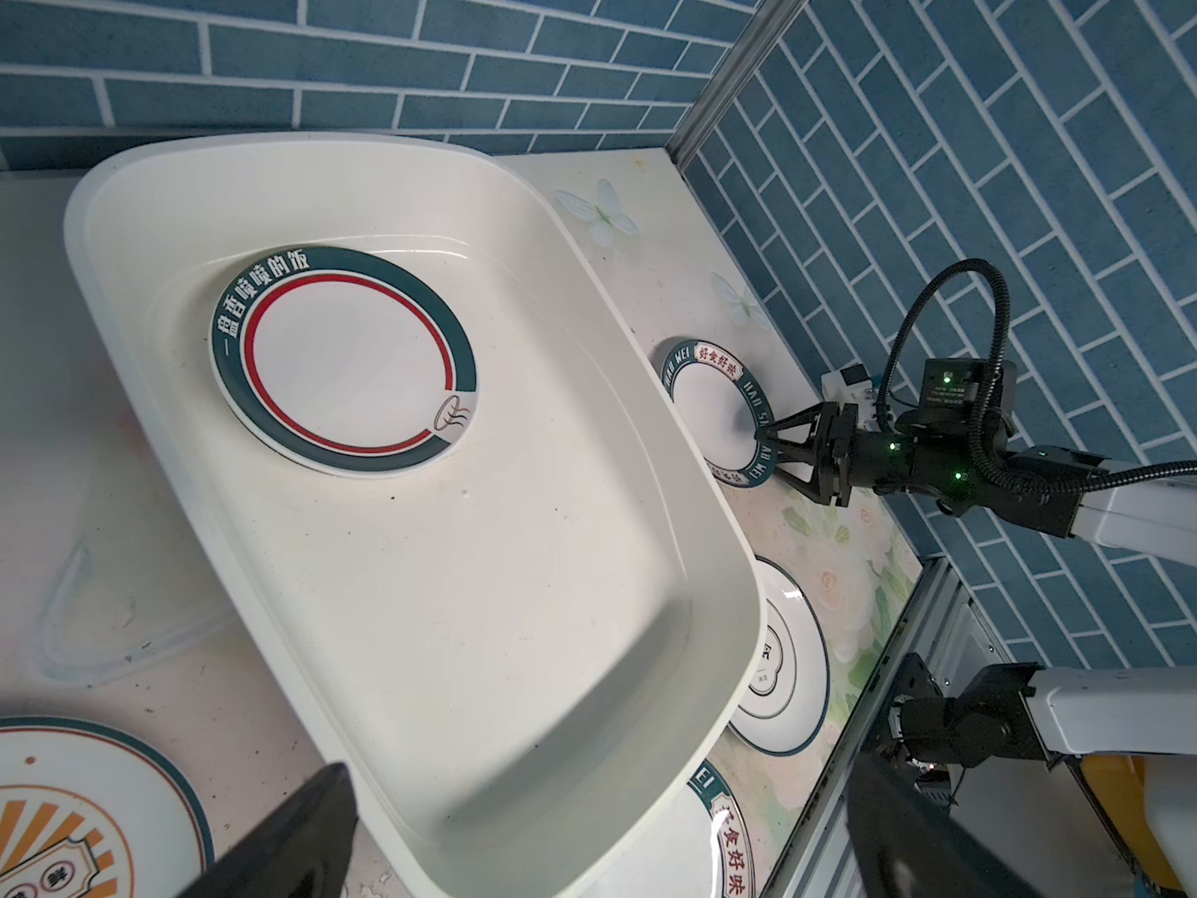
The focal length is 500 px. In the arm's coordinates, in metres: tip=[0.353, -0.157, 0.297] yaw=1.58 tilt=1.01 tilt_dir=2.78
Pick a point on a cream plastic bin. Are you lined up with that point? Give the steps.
Cream plastic bin: pixel (491, 622)
Spot straight below the gripper: (368, 763)
Gap right in the image ≈ 0.070 m
Gap up in the image ≈ 0.086 m
Image right, in the arm's axes = (cos(yaw), sin(yaw)) = (cos(1.58), sin(1.58)) = (-0.009, 1.000)
Image up, in the arm's axes = (-sin(yaw), cos(yaw)) = (-1.000, -0.009)
Move = gap right × image right + gap up × image up = 0.070 × (-0.009, 1.000) + 0.086 × (-1.000, -0.009) = (-0.087, 0.069) m
Goal = tip + move = (0.353, -0.157) + (-0.087, 0.069) = (0.266, -0.088) m
Distance to move = √((-0.087)² + 0.069²) = 0.111 m
Lined up (within 0.02 m)? 0.111 ≥ 0.02, so no
